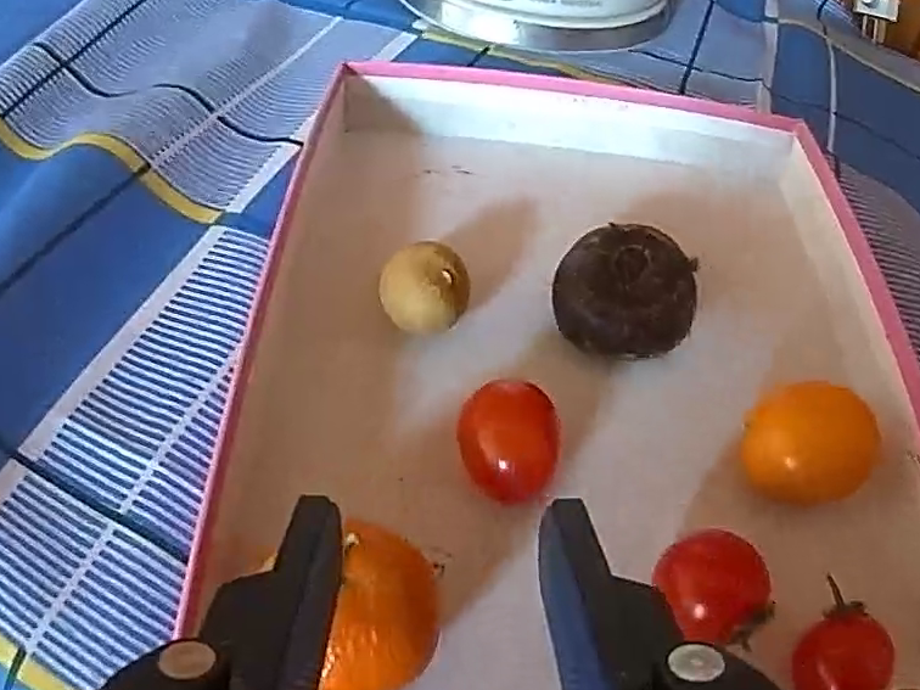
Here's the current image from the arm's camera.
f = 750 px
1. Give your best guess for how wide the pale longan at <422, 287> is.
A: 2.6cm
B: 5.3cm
A
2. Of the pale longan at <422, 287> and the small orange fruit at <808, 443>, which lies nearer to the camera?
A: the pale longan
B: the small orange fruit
B
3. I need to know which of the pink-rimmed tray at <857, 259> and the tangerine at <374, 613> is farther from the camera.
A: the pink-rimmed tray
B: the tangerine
A
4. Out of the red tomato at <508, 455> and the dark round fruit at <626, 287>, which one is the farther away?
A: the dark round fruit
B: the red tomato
A
